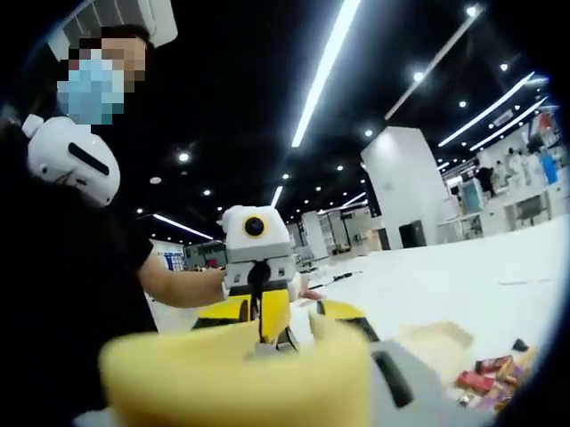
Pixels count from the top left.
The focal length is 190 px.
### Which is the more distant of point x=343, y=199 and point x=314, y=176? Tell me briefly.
Of the two, point x=343, y=199 and point x=314, y=176, the farther is point x=343, y=199.

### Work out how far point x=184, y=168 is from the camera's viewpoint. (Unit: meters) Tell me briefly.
In this image, the depth of point x=184, y=168 is roughly 2.94 m.

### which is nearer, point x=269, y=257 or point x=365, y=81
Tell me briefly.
Measured from the camera, the closer of point x=269, y=257 and point x=365, y=81 is point x=269, y=257.

